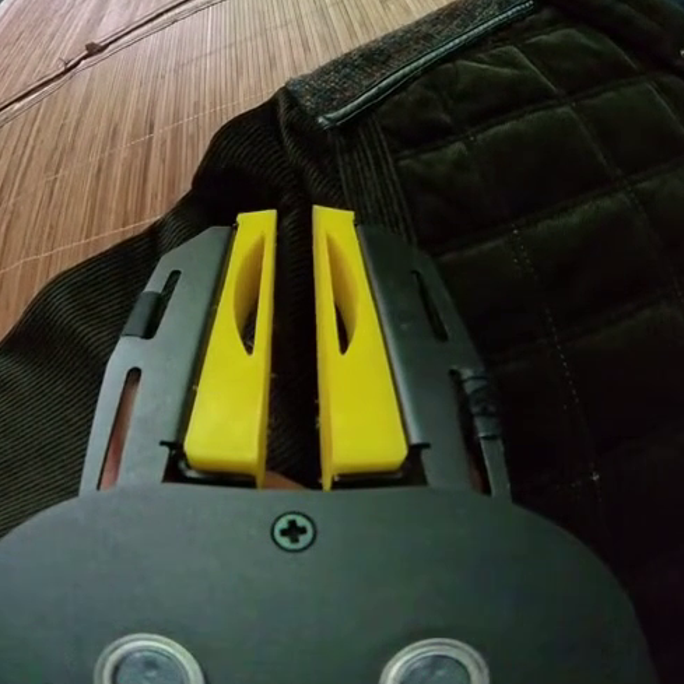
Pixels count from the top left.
**In this picture, how far from the camera is pixel (59, 223)? [cm]**
20.6 centimeters

**In this picture, how far from the camera is pixel (602, 151)? [cm]**
13.0 centimeters

**In this picture, how far from the camera is pixel (568, 435)? [cm]**
11.9 centimeters

**In this picture, how far from the camera is pixel (34, 459)? [cm]**
16.4 centimeters

**In this picture, how far from the camera is pixel (210, 529)? [cm]**
5.4 centimeters

**In this picture, how far from the camera is pixel (420, 13)? [cm]**
17.5 centimeters

**Give me the depth of pixel (432, 143). [cm]**
14.4 centimeters

**Estimate, in the real 3D scene, the distance from pixel (34, 459) to pixel (420, 13). [cm]**
33.0 centimeters

